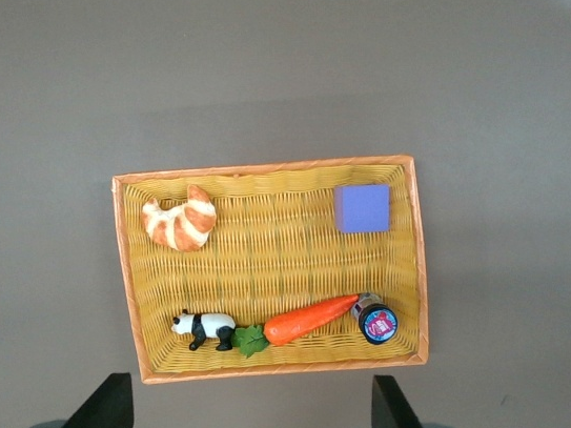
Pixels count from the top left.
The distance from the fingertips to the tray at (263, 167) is 15.7 inches.
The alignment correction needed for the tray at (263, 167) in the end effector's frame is 0.4 inches left and 5.1 inches up.
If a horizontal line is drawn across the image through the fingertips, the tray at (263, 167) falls above it.
